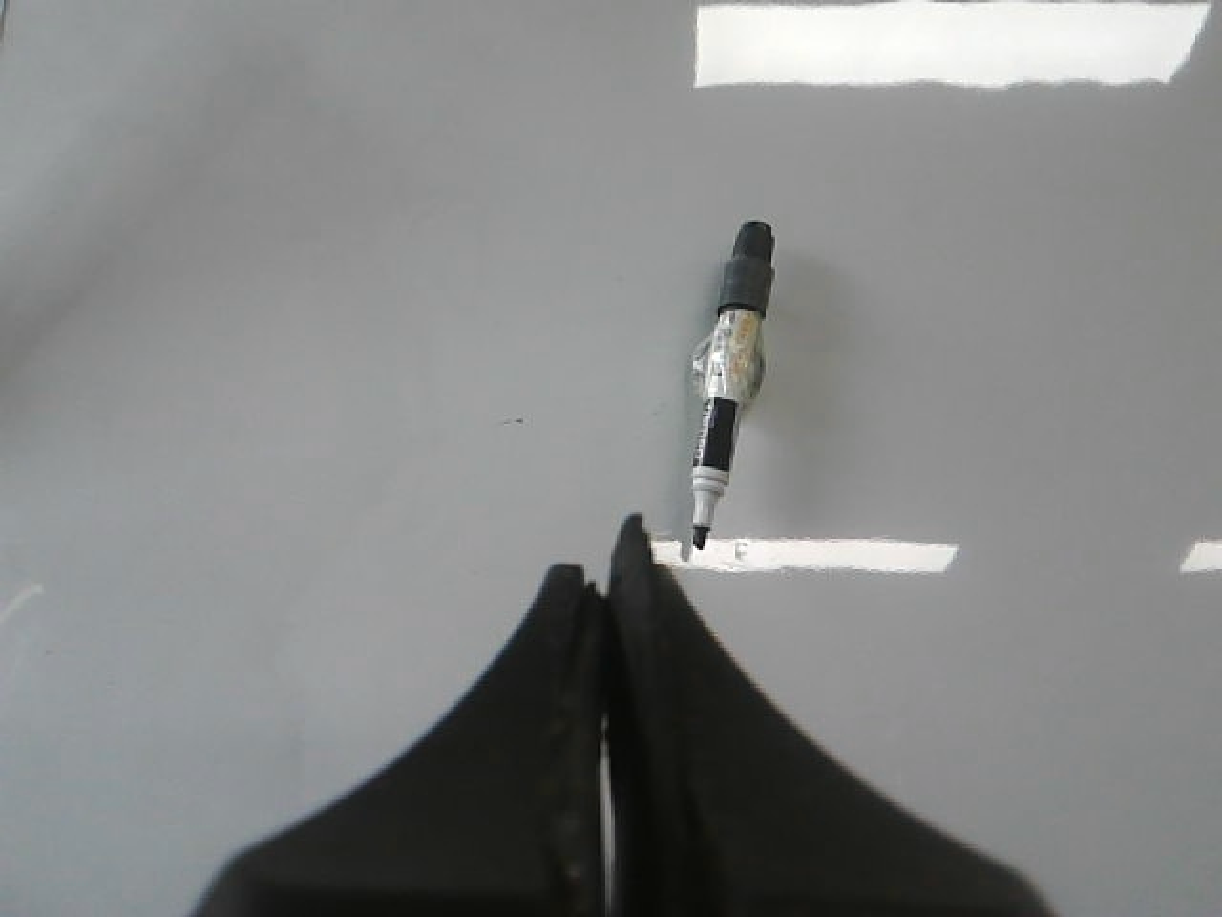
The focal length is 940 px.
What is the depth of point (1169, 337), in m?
0.40
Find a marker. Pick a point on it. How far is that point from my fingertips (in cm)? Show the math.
Where the fingertips would meet: pixel (608, 687), depth ≈ 11.6 cm
Marker: pixel (728, 362), depth ≈ 37.2 cm
Ahead = object depth - fingertip depth = 37.2 - 11.6 = 25.6 cm
Right of the fingertips ≈ 4.6 cm
Down from the fingertips ≈ -5.6 cm
Straight-line distance = √(ahead² + right² + down²) = √(25.6² + 4.6² + (-5.6)²) = 26.6 cm
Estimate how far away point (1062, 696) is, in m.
0.37
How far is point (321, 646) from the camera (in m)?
0.36
